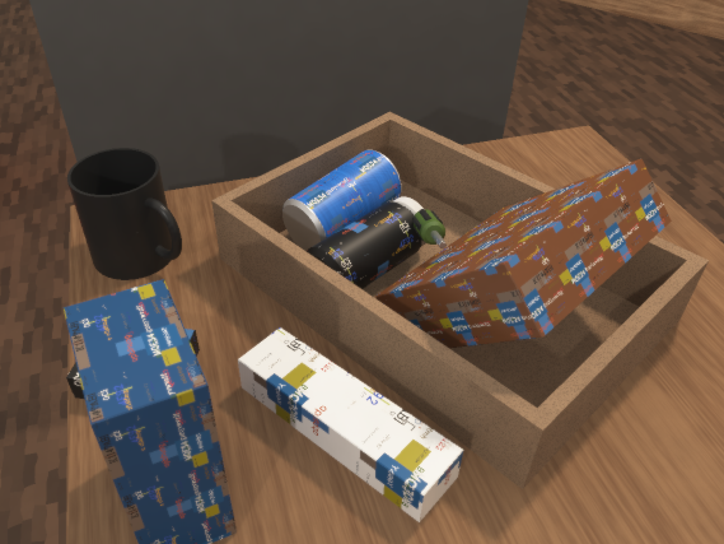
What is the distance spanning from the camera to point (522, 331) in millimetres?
492

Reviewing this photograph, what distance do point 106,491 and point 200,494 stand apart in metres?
0.116

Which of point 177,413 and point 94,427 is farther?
point 177,413

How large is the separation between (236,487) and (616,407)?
32.2 centimetres

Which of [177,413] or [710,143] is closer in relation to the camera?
[177,413]

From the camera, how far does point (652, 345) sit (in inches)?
24.35

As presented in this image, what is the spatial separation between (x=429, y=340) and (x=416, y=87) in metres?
0.661

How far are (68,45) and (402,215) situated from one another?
0.536 metres

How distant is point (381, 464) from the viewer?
48.6 cm

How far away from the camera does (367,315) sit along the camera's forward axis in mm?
558

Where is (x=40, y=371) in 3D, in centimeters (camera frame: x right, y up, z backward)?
(-70.6, -21.8, -144.5)

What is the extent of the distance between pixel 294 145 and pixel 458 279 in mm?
636

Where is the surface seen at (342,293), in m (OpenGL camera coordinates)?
(-0.016, -0.018, -0.569)

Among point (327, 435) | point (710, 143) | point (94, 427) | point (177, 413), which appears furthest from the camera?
point (710, 143)

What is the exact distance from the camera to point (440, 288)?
0.535m

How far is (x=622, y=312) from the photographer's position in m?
0.663

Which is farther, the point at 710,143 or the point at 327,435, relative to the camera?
the point at 710,143

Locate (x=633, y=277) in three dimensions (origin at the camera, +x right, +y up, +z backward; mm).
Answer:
(258, -5, -659)

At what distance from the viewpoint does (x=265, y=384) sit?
0.546 metres

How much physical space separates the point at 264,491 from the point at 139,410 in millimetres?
180

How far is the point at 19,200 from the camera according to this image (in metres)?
1.922

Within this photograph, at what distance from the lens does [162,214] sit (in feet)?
2.071

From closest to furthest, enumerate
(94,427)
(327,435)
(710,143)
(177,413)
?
1. (94,427)
2. (177,413)
3. (327,435)
4. (710,143)
